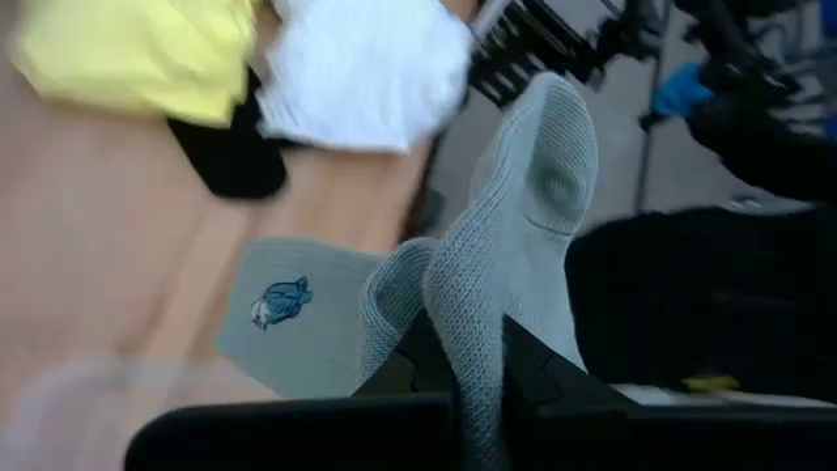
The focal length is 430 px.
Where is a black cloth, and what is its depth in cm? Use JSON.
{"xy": [701, 285], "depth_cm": 69.6}
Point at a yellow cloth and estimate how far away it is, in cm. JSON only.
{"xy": [147, 58], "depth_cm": 38.5}
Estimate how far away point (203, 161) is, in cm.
45.5
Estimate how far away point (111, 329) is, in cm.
40.6
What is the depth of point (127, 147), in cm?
42.7
